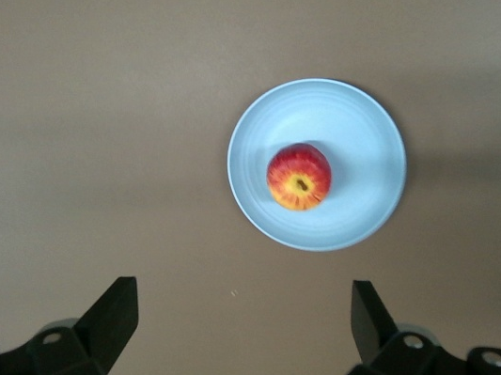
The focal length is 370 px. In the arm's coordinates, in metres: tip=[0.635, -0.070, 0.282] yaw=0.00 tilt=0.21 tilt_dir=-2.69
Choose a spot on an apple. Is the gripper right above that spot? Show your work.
Apple: pixel (298, 177)
Spot straight below the gripper: (297, 185)
Gap right in the image ≈ 0.001 m
Gap up in the image ≈ 0.009 m
Image right, in the arm's axes = (cos(yaw), sin(yaw)) = (cos(0.00), sin(0.00)) = (1.000, 0.000)
Image up, in the arm's axes = (-sin(yaw), cos(yaw)) = (0.000, 1.000)
Move = gap right × image right + gap up × image up = 0.001 × (1.000, 0.000) + 0.009 × (0.000, 1.000) = (0.001, 0.009) m
Target = tip + move = (0.635, -0.070) + (0.001, 0.009) = (0.636, -0.061) m
Length of the move = √(0.001² + 0.009²) = 0.009 m
Lined up (within 0.02 m)? 0.009 < 0.02, so yes
